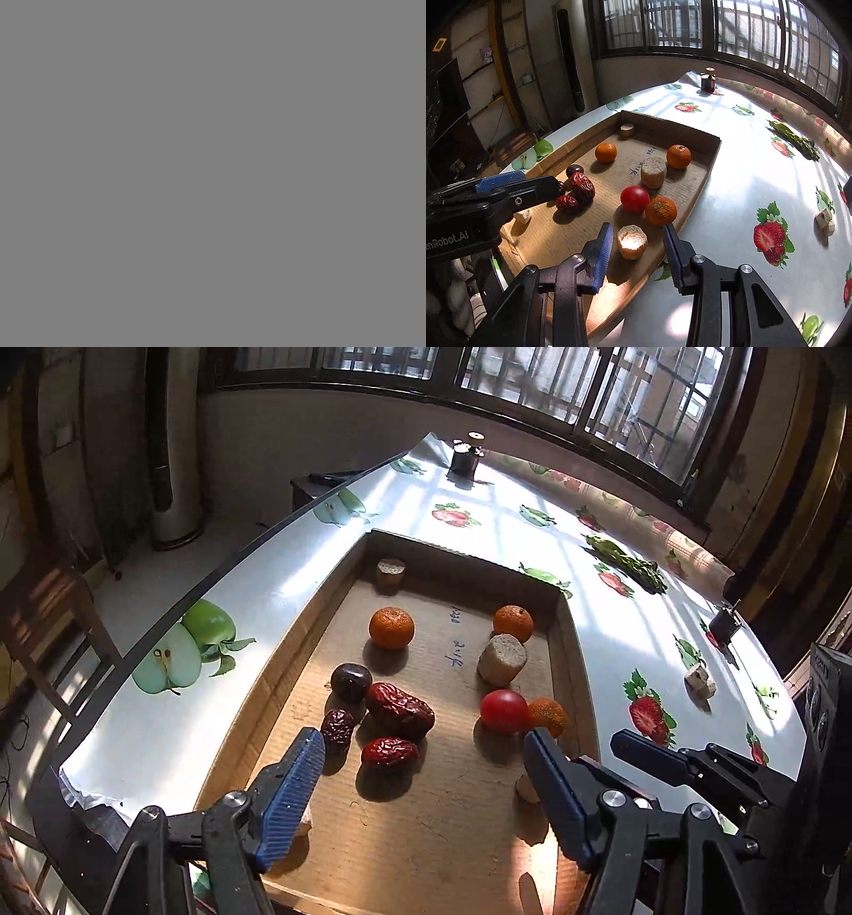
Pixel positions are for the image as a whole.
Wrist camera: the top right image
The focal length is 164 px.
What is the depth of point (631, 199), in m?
0.170
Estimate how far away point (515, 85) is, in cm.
115.7
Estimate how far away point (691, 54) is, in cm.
98.4
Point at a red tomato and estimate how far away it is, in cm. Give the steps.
Position in the image: (634, 198)
Endpoints: (621, 192), (646, 205)
Span in the image = √((646 - 621)² + (205 - 192)²) = 28 px
True span ≈ 3.1 cm
Depth = focal length · true span / span in the image = 164 · 3.1 / 28 = 18.2 cm
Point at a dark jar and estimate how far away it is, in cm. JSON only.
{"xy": [707, 82], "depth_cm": 48.7}
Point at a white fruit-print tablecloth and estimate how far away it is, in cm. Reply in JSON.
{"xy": [745, 187], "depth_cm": 19.9}
